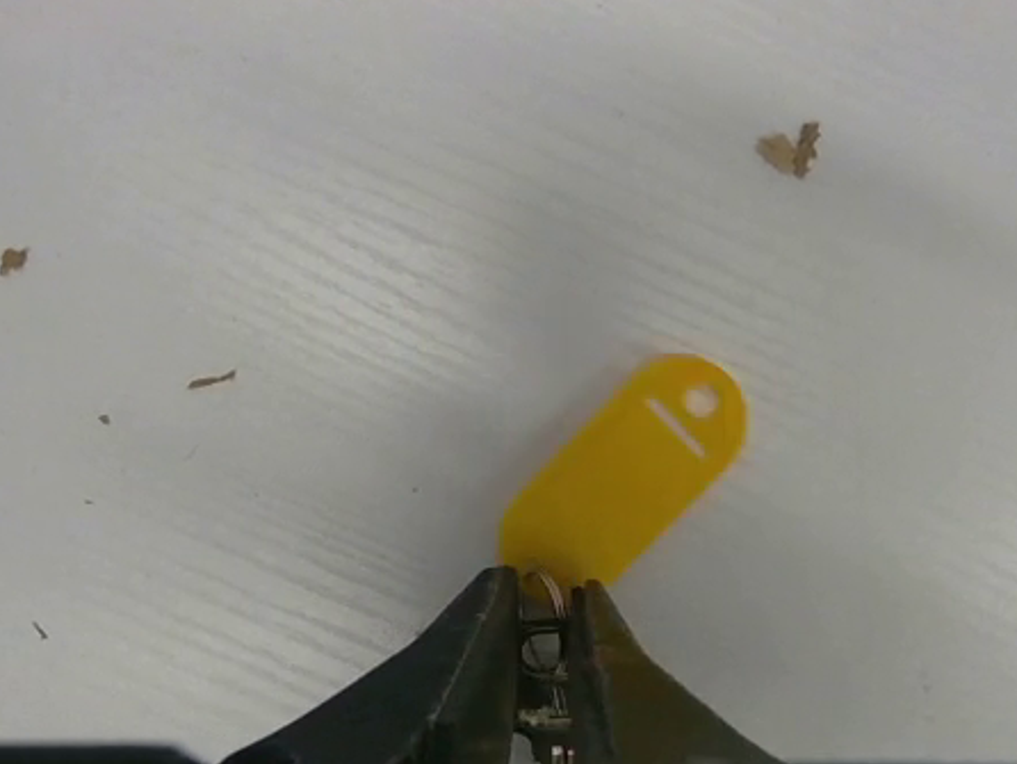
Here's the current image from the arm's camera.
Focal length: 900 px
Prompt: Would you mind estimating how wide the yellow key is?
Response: 0.021 meters

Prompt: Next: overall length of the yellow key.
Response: 0.045 meters

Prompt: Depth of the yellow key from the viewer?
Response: 0.148 meters

